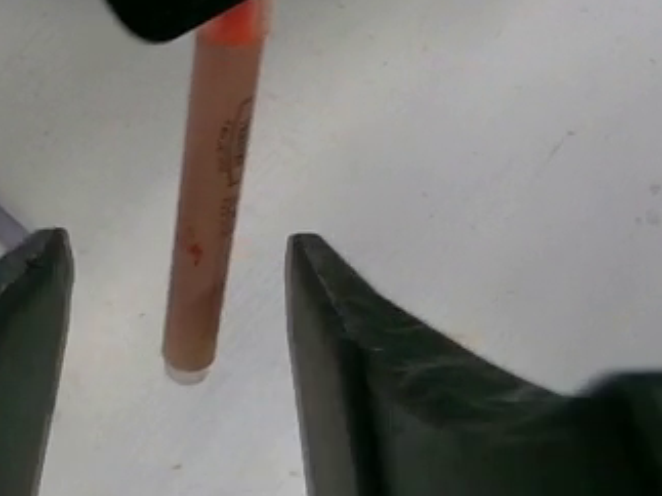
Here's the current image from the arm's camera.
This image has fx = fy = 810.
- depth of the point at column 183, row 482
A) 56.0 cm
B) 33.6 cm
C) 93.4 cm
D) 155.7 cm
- B)
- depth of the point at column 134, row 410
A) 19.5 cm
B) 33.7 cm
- B)
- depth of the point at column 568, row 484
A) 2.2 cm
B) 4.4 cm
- B)
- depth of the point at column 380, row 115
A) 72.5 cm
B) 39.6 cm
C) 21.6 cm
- B)
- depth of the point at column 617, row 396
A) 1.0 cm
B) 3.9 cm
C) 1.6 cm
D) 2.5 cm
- B)
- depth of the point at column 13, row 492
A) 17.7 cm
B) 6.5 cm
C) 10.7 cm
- C)
